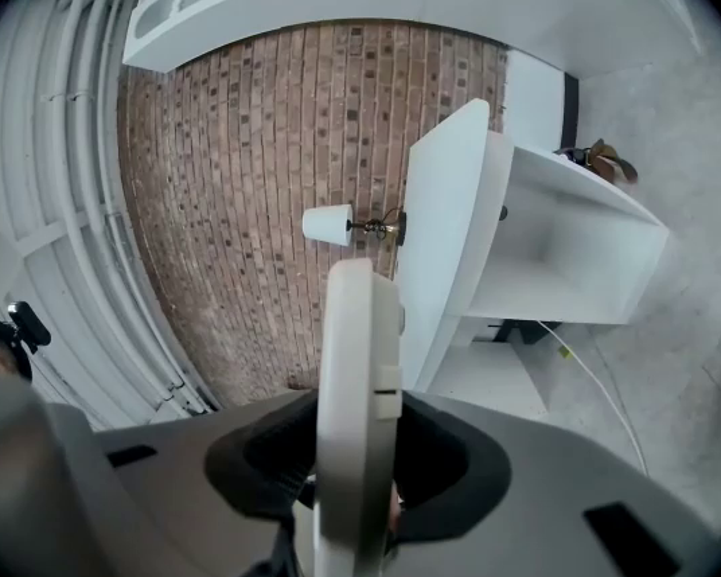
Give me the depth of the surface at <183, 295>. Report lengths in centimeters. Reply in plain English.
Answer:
From where the picture was taken, the surface at <183, 295> is about 114.2 cm away.
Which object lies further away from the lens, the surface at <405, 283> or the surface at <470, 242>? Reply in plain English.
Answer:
Given the surface at <405, 283> and the surface at <470, 242>, the farther one from the lens is the surface at <405, 283>.
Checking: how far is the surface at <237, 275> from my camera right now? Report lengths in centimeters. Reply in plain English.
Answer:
From the lens, the surface at <237, 275> is about 102.4 cm away.
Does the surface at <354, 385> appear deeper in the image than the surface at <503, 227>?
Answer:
No
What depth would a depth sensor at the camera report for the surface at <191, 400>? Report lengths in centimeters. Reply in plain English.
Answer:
The z-distance from the camera to the surface at <191, 400> is 146.6 cm.
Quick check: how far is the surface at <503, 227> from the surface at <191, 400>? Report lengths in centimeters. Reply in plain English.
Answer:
The Euclidean distance from the surface at <503, 227> to the surface at <191, 400> measures 266.1 cm.
